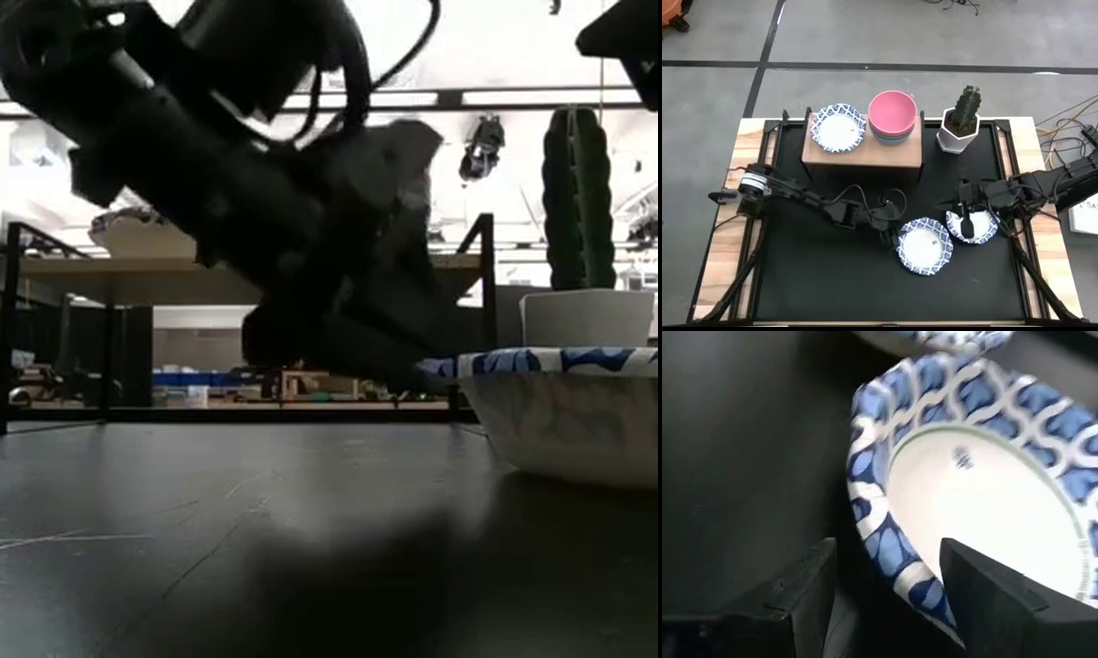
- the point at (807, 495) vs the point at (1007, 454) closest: the point at (807, 495)
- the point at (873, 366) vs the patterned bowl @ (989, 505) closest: the patterned bowl @ (989, 505)
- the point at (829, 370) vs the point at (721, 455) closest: the point at (721, 455)
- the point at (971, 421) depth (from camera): 8 inches
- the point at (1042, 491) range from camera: 8 inches
